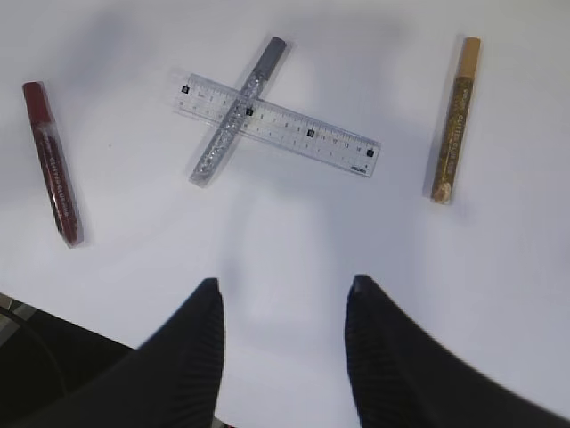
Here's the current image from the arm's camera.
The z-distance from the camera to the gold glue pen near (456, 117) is 338mm.
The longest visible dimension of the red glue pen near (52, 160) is 130mm.
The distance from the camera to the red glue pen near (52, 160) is 335mm.
